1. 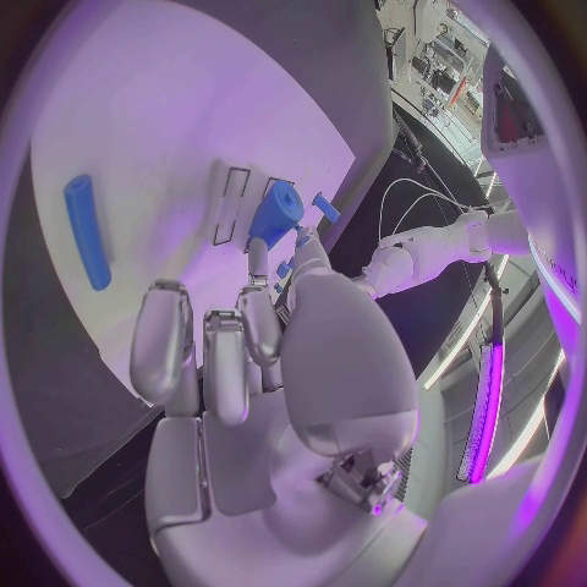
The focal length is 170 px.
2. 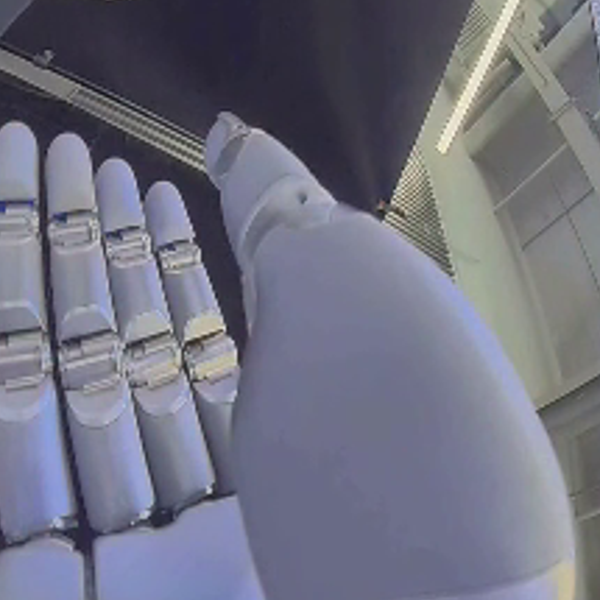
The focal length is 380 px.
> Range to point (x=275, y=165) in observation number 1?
It's roughly 5.5in from the lens.
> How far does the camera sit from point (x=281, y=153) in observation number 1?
Its depth is about 5.3in.
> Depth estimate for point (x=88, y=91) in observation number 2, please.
It's about 32.2in away.
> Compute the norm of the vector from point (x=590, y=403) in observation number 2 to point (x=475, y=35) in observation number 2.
Estimated: 93.7in.
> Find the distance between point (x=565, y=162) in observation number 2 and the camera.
It's about 85.9in away.
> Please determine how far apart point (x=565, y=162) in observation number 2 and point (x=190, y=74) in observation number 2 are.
roughly 99.3in
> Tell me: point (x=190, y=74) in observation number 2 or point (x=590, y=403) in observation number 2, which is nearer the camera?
It's point (x=190, y=74) in observation number 2.
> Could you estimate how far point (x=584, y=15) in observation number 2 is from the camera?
Maybe 80.6in.
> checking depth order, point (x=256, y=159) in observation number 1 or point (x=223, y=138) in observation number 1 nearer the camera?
Looks like point (x=223, y=138) in observation number 1.
